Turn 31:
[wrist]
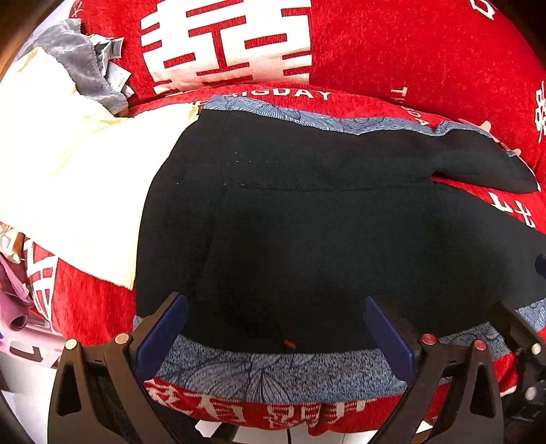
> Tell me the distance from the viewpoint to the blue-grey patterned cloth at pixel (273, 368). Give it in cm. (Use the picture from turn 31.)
About 12.4 centimetres.
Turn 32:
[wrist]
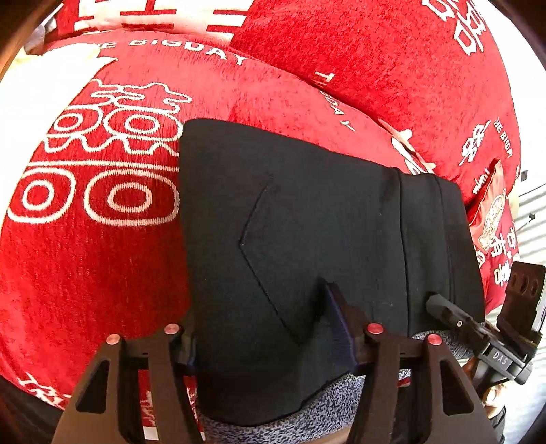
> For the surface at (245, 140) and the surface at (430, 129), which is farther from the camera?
The surface at (430, 129).
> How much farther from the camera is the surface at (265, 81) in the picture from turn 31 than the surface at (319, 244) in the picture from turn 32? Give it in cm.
20.9 centimetres.
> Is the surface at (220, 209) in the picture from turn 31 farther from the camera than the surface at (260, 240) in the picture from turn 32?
Yes.
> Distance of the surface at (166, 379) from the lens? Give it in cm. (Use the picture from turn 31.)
About 11.7 centimetres.
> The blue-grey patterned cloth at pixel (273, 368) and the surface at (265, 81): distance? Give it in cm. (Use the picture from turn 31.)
About 45.6 centimetres.
